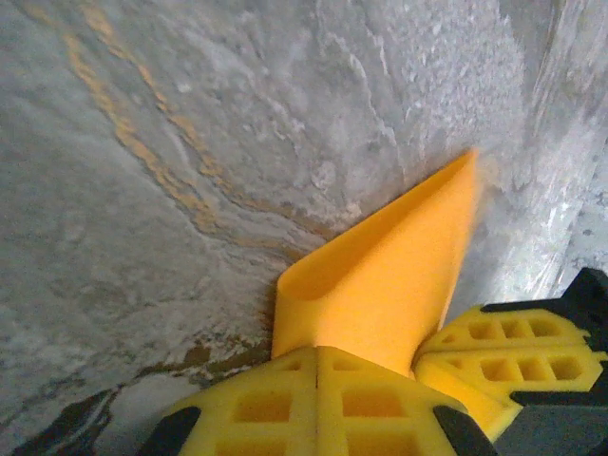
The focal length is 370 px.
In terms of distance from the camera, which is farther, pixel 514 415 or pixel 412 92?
pixel 514 415

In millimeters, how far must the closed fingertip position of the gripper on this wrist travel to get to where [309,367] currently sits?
16

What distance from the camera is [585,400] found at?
123 mm

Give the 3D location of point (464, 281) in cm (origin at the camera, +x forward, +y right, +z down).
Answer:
(17.9, 7.5, 2.6)

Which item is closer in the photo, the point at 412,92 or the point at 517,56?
the point at 412,92

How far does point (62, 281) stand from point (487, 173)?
154 millimetres

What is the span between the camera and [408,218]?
0.331 feet

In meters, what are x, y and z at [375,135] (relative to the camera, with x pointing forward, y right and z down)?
(0.085, 0.015, -0.021)

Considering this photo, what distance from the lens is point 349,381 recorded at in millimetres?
72

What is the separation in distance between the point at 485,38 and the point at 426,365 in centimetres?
12.0

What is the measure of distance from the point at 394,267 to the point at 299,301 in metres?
0.042

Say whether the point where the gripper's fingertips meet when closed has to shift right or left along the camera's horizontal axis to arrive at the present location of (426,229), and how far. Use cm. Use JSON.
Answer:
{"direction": "right", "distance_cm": 3.5}

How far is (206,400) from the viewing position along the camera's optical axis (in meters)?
0.065

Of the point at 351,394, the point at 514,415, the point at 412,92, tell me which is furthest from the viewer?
the point at 514,415

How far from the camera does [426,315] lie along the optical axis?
14.6cm

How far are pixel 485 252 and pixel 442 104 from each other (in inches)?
4.51

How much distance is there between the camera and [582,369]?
0.132m

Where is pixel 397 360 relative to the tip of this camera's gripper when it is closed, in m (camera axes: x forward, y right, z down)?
(0.047, 0.032, 0.015)

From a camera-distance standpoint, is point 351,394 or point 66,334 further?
point 351,394

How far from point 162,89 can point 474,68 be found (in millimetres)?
100

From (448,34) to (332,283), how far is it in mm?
70

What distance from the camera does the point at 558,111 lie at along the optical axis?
0.215 metres

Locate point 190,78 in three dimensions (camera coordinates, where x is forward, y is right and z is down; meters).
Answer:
(0.049, -0.016, -0.020)

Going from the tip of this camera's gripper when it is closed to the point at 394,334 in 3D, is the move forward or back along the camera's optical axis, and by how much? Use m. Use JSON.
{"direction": "forward", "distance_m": 0.034}

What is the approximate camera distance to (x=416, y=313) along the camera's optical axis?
0.447ft

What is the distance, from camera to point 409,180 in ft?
0.340

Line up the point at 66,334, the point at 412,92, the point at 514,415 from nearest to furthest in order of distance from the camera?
the point at 66,334
the point at 412,92
the point at 514,415
